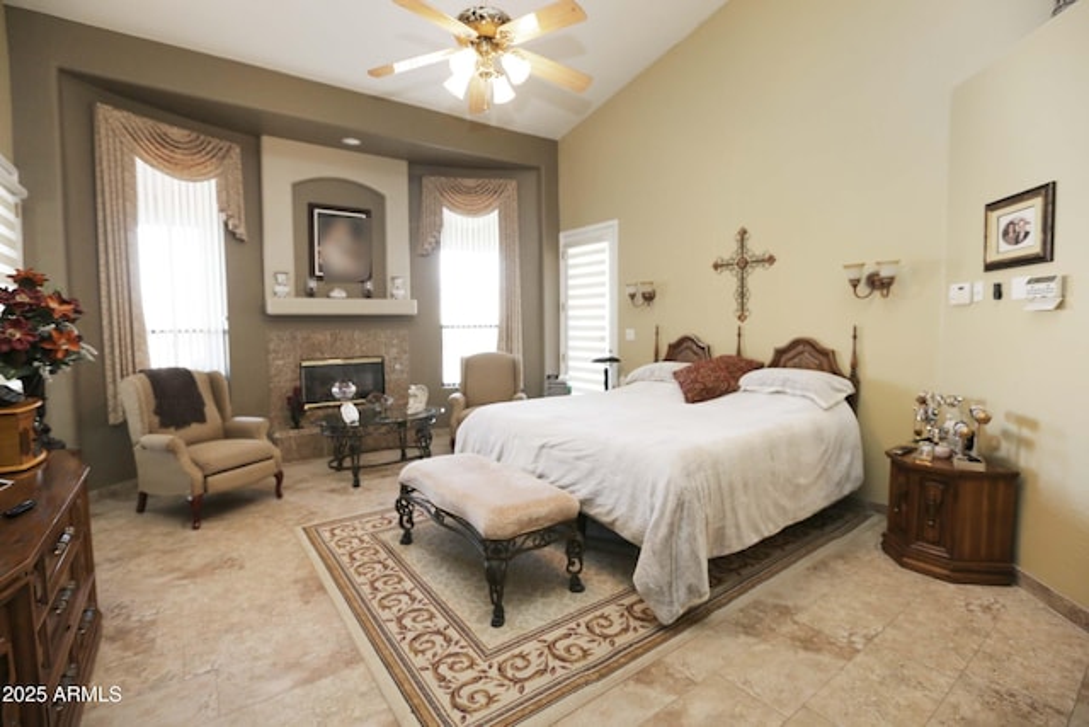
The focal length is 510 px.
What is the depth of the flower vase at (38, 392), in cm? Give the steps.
Opposite edges: (32, 372), (54, 449)
Real size ≈ 32.6 cm
Size in the image = √((54 − 32)² + (449 − 372)²) = 80 px
Distance = focal length × real size ÷ size in the image = 510 × 32.6 ÷ 80 = 207.8 cm
